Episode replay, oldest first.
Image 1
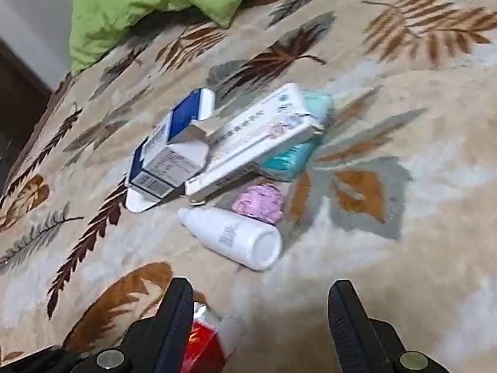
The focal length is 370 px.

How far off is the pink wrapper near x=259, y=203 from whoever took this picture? roughly 0.245 m
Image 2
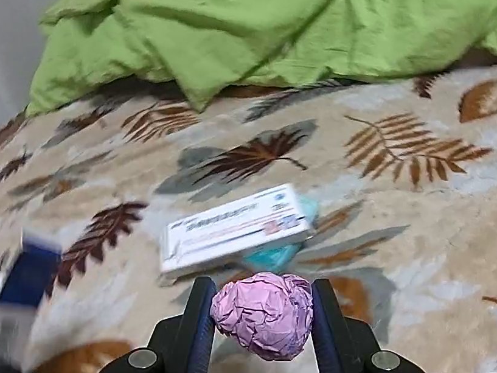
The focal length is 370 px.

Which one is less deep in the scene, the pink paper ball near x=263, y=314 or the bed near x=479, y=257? the pink paper ball
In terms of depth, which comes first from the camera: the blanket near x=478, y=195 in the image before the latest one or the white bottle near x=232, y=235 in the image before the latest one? the blanket
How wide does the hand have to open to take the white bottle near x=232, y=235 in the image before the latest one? roughly 0.029 m
